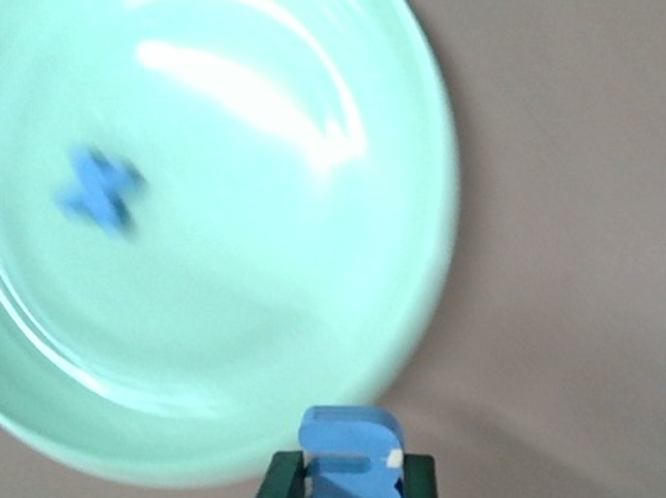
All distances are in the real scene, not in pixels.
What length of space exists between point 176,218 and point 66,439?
85 mm

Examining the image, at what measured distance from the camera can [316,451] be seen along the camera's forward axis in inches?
5.80

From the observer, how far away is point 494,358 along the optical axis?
21.6 centimetres

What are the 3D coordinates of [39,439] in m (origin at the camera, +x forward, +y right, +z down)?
(0.230, -0.099, 0.065)

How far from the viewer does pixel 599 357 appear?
208 millimetres

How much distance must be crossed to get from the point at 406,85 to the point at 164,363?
0.13m

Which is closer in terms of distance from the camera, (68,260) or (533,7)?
(533,7)

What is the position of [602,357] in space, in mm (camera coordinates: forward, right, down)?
(208, 89, 36)

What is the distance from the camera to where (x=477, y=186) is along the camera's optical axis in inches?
8.45

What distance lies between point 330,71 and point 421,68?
34 mm

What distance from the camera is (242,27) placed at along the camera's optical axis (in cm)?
22.5

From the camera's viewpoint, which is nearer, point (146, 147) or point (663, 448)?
point (663, 448)

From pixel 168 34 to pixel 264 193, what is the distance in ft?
0.21

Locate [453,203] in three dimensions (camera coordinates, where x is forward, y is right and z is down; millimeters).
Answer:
(216, 40, -15)

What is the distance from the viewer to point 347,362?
0.21 m

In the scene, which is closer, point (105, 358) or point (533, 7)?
point (533, 7)

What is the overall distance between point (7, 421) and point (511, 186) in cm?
18.8

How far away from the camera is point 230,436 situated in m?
0.22

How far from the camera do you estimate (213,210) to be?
0.23m

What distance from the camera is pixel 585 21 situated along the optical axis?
8.07 inches

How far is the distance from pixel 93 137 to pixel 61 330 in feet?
0.23
